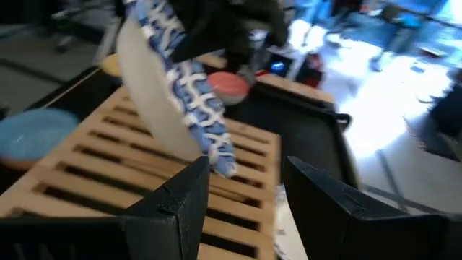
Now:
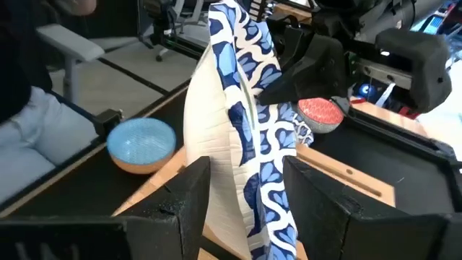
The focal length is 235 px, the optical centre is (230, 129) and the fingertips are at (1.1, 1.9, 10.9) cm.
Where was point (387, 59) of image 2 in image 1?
[252, 15]
